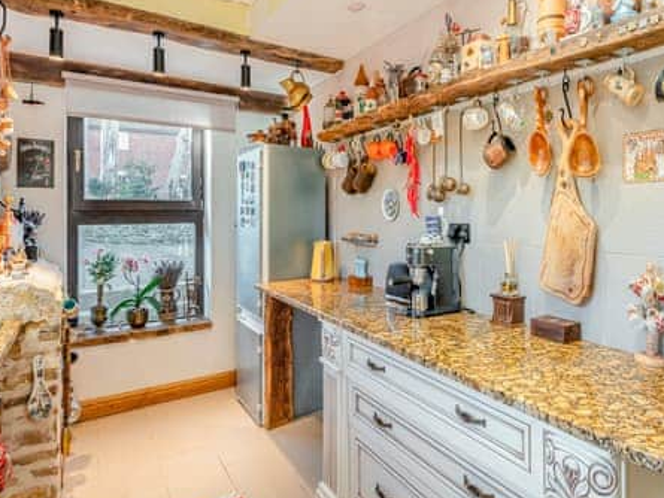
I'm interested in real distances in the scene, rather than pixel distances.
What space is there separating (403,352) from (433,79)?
3.96 feet

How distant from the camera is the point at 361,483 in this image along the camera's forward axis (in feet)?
6.07

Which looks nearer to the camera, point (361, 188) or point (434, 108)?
point (434, 108)

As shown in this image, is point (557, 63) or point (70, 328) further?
point (70, 328)

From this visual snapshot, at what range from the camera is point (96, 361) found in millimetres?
3276

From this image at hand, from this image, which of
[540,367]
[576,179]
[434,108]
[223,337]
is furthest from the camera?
[223,337]

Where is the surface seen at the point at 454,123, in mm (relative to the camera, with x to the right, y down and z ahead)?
(572, -587, 2054)

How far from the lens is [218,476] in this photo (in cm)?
250

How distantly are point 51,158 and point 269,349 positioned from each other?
1.84 meters

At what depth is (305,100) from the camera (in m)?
2.95

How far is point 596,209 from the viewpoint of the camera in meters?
1.45

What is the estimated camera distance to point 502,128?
1784mm

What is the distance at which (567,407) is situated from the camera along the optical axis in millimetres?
996

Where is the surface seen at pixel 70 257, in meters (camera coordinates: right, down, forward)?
(-1.72, 0.04, 3.31)

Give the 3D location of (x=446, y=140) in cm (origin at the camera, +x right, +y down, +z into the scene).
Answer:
(55, -51, 210)

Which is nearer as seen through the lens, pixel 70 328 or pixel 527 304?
pixel 527 304

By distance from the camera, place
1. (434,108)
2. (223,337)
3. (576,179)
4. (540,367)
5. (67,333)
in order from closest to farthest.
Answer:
(540,367)
(576,179)
(434,108)
(67,333)
(223,337)

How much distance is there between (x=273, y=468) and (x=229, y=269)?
5.21 feet

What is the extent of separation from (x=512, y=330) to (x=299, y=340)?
1.63m

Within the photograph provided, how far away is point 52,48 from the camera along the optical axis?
7.21ft

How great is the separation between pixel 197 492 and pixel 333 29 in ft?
8.09

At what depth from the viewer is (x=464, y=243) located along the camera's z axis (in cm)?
201

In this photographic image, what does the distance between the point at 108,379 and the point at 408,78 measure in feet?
9.02
